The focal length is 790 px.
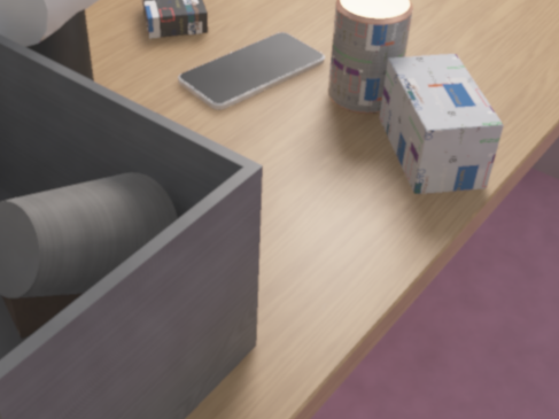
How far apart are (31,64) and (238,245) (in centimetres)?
20.9

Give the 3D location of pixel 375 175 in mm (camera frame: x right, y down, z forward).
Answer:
(89, -32, 736)

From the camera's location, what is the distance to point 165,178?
1.725 feet

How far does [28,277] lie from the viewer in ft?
1.458

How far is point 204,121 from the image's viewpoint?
788mm

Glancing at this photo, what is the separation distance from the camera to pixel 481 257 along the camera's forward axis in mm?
1981

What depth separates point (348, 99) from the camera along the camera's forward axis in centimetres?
79.7

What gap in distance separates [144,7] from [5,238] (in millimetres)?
544

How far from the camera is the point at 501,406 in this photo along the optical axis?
166.6cm

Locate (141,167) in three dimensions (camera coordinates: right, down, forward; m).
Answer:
(-0.095, -0.029, 0.536)

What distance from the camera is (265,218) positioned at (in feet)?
2.249

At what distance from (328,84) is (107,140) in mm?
334

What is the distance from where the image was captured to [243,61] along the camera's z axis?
0.860 meters

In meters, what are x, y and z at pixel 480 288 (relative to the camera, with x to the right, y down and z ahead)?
(0.470, 0.184, 1.904)

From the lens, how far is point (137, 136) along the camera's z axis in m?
0.520
